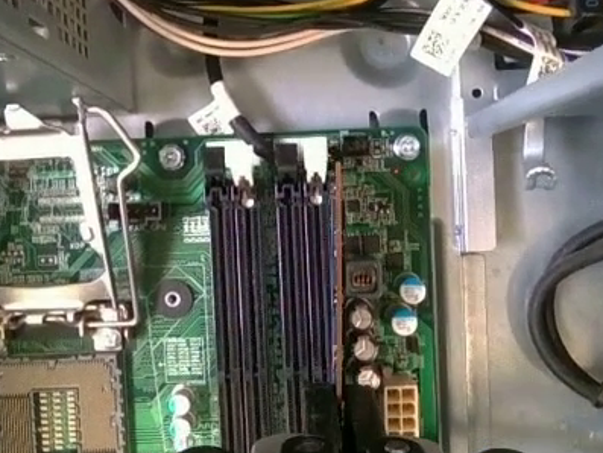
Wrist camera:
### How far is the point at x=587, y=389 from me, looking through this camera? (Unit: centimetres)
18.9cm

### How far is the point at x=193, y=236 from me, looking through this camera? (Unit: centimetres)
18.4cm

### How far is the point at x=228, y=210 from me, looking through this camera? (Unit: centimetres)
17.8cm

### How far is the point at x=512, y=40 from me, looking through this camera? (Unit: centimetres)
17.7cm

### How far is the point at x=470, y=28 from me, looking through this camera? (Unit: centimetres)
15.7cm

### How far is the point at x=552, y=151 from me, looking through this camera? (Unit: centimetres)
19.8cm

